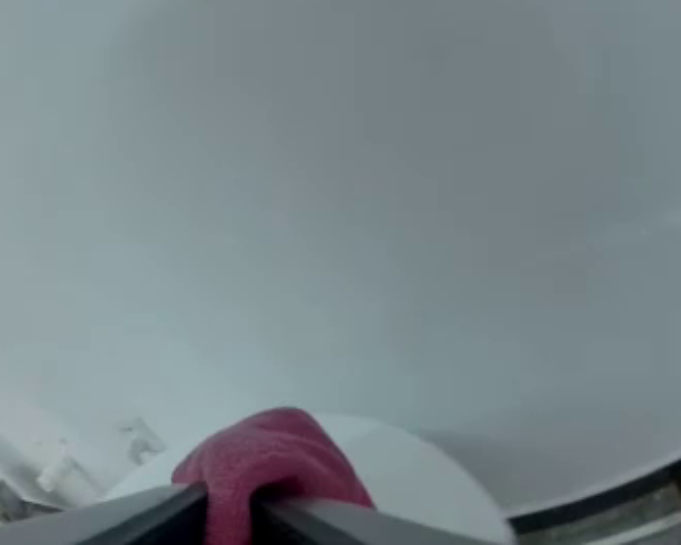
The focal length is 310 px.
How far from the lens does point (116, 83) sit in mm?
225

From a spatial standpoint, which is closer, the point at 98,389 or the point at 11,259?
the point at 11,259

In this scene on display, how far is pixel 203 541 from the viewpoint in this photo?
0.068m

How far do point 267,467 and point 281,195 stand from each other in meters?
0.228

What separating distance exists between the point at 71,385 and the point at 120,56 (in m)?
0.492

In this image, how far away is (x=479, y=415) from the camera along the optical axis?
1.178ft

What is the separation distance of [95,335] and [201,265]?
8.25 inches

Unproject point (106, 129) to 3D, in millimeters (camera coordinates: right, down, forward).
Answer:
(-210, -153, 238)

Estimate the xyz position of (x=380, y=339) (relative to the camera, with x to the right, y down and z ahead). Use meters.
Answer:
(0.042, 0.066, 0.323)

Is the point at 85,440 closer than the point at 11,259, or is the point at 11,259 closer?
the point at 11,259

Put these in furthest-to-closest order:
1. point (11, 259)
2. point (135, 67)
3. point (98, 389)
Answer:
point (98, 389)
point (11, 259)
point (135, 67)

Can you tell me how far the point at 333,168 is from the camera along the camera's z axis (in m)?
0.265

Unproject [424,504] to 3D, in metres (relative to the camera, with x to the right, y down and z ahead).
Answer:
(0.054, 0.120, 0.146)

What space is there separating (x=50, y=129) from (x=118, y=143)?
9.5cm

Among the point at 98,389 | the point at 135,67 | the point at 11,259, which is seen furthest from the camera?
the point at 98,389

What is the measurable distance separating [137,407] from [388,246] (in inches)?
16.57

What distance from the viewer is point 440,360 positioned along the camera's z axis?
1.085 ft

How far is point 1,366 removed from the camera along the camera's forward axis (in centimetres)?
35.2

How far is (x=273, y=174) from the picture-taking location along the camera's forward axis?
10.46 inches

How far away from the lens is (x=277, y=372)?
0.339m

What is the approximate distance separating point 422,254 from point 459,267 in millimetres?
37

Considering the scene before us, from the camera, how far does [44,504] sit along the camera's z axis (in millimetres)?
637

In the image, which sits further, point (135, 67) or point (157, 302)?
point (157, 302)
